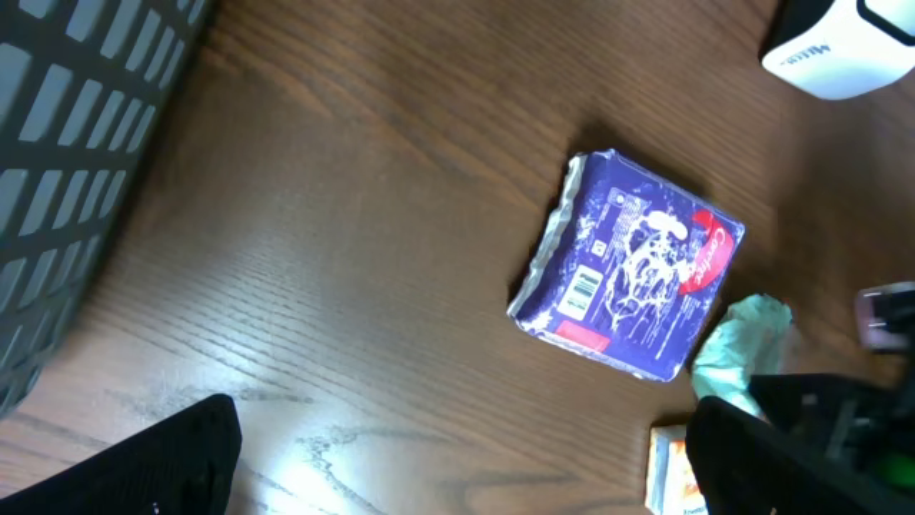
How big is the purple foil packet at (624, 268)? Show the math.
Real size ≈ 12.5 cm
Opposite edges: (586, 356), (664, 181)
Size in pixels = √((664 − 586)² + (356 − 181)²) = 192 px
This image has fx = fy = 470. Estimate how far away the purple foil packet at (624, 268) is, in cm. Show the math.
Distance from the camera = focal length × real size / size in pixels = 470 × 12.5 / 192 = 30.6 cm
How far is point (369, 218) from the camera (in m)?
0.316
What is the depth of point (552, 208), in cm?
34.4
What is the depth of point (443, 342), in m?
0.339
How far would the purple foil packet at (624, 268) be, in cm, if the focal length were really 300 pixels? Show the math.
Distance from the camera = focal length × real size / size in pixels = 300 × 12.5 / 192 = 19.5 cm
